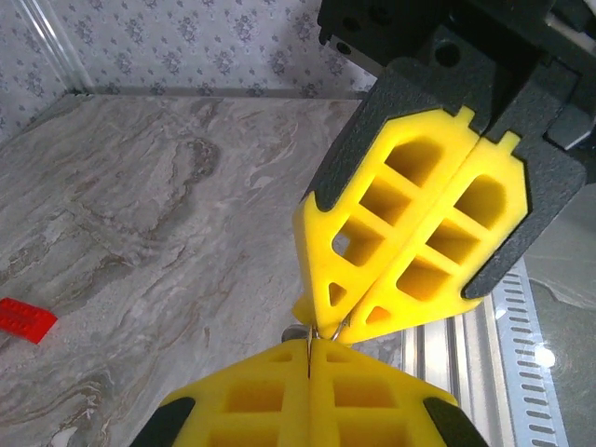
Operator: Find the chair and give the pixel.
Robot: Not in the image
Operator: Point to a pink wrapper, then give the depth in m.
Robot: Pink wrapper not found
